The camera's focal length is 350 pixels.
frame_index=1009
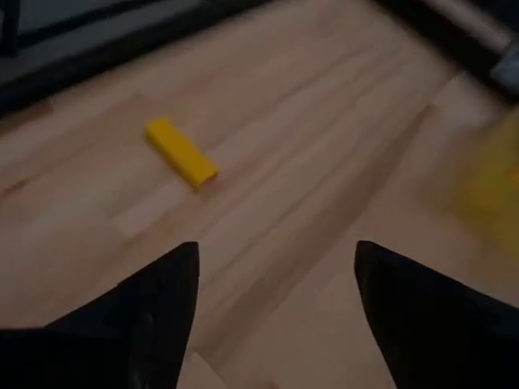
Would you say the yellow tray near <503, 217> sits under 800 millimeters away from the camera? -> yes
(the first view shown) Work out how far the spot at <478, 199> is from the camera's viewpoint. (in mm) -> Depth: 366 millimeters.
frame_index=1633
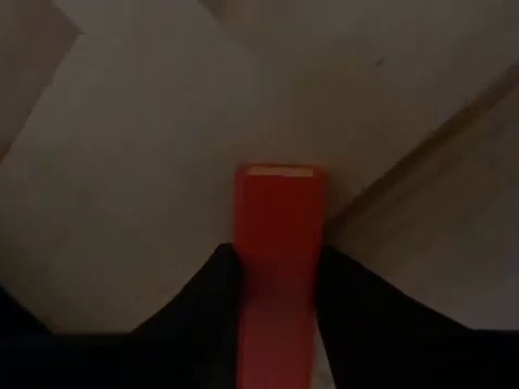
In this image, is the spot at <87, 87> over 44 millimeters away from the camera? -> yes
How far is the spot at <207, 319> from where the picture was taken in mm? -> 61 millimeters, roughly.
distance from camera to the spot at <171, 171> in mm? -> It's 109 millimeters away.
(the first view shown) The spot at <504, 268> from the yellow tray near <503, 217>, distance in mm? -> Roughly 55 millimeters in a straight line.
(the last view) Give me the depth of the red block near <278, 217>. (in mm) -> Estimated at 93 millimeters.
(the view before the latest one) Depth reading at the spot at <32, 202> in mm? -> Looks like 264 millimeters.
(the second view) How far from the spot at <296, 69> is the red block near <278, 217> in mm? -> Roughly 40 millimeters in a straight line.
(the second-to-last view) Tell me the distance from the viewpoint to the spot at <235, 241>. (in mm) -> It's about 298 millimeters away.
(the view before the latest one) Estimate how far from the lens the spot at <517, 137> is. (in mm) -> Depth: 435 millimeters.
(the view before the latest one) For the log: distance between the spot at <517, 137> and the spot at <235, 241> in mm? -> Roughly 377 millimeters.
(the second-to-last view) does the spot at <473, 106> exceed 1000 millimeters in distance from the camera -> no
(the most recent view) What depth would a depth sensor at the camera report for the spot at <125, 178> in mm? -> Its depth is about 113 millimeters.
